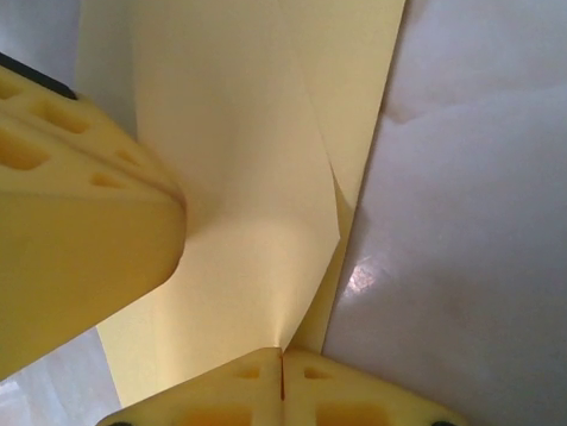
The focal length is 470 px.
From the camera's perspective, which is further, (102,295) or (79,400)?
(79,400)

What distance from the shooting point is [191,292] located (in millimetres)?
111

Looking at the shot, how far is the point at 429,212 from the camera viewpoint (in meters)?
0.072

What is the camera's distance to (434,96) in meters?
0.069

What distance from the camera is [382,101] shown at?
0.075 meters

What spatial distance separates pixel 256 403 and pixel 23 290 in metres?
0.037

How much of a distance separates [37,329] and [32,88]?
0.151 feet

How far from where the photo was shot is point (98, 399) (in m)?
0.151

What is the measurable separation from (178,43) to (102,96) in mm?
35

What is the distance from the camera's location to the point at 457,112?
0.221ft

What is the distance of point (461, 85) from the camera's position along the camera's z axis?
0.218ft

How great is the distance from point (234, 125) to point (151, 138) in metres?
0.029

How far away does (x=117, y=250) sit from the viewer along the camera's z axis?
72mm

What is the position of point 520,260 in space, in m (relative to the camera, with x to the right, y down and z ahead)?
(0.033, 0.006, 0.065)

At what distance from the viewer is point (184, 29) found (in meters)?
0.102

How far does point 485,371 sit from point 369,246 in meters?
0.026

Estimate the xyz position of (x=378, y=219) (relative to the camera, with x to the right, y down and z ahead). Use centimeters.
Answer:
(1.6, 0.1, 7.8)

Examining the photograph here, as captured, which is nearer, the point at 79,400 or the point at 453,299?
the point at 453,299

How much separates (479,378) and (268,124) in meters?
0.056

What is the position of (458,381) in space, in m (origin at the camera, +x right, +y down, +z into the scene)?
(0.027, 0.026, 0.073)

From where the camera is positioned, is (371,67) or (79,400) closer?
(371,67)
